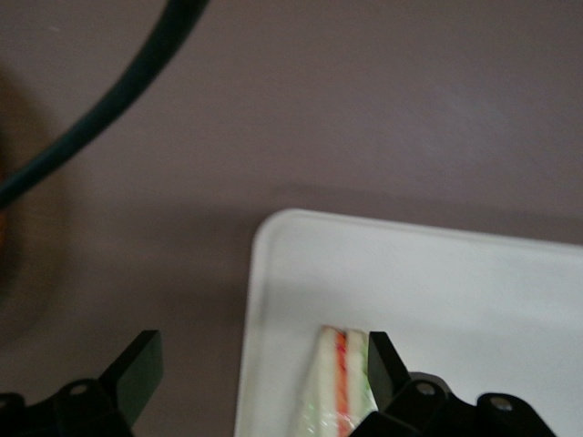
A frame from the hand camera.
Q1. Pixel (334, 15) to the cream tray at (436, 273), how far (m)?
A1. 0.209 metres

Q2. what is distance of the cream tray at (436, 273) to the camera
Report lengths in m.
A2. 0.273 metres

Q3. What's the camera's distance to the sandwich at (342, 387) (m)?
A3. 0.279 metres

